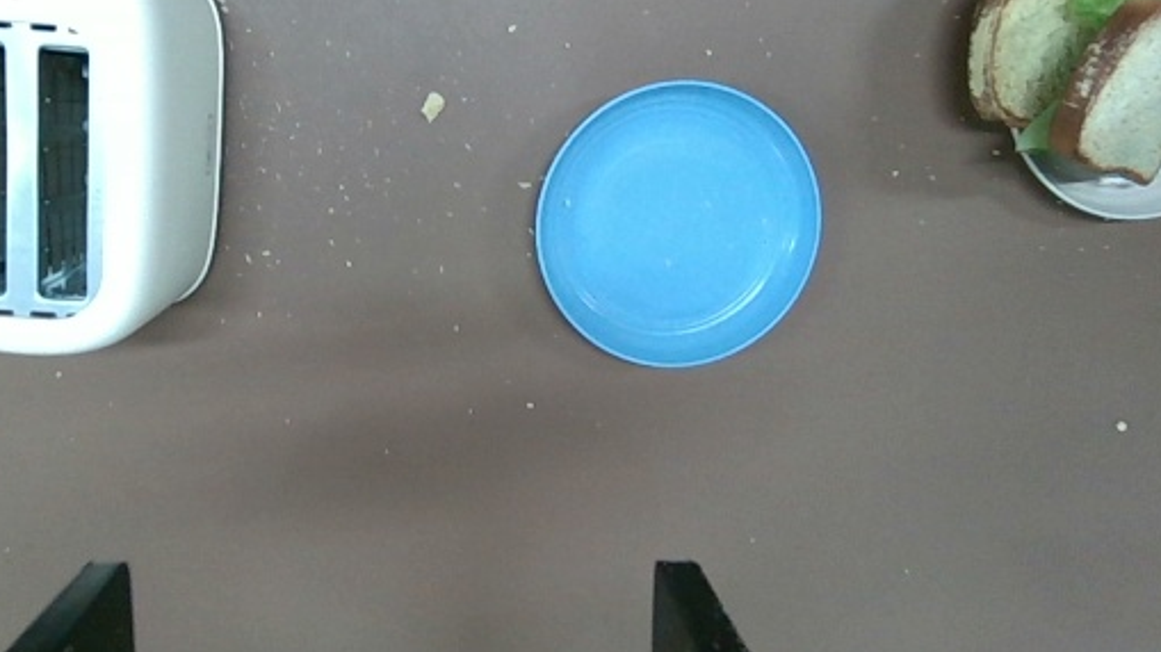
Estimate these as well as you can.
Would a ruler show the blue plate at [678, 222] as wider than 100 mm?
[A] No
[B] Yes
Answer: B
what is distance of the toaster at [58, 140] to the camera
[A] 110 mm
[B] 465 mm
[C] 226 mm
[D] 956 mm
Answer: B
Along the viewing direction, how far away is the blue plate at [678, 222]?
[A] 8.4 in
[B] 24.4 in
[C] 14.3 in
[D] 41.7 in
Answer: B
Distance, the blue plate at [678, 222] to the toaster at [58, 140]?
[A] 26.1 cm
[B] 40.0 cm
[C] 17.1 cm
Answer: B
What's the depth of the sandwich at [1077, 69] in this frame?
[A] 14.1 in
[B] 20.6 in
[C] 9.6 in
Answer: B
